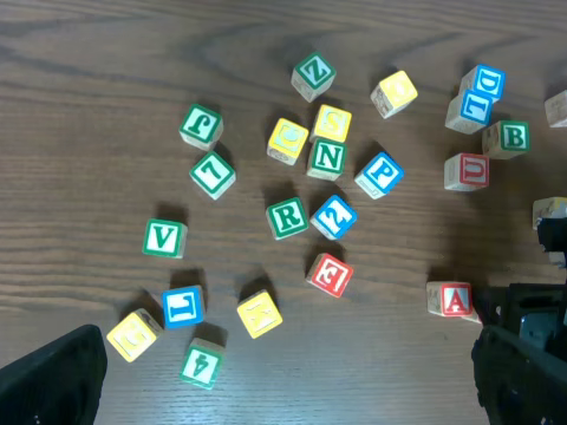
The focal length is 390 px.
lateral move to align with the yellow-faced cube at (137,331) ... Left by 0.123 metres.
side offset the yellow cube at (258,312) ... Left by 0.024 metres.
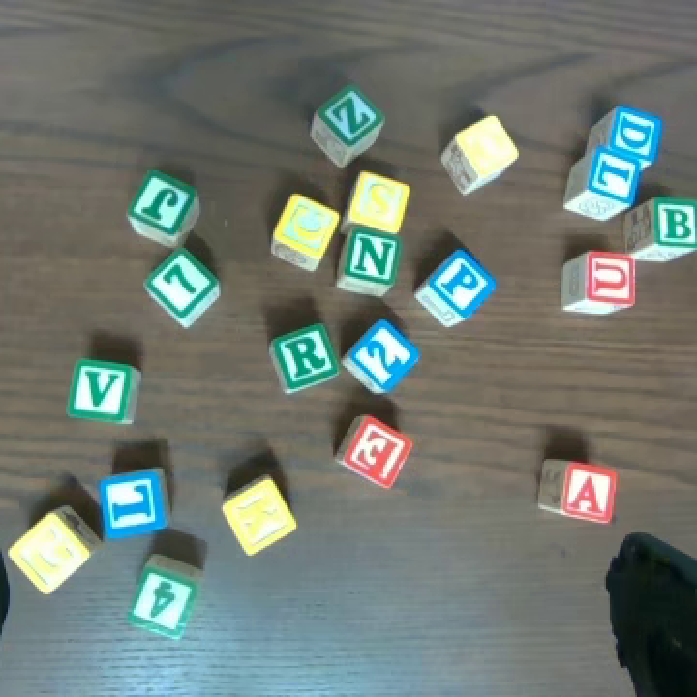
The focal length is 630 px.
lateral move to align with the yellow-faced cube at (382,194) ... Right by 0.045 metres.
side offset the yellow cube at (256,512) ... Left by 0.024 metres.
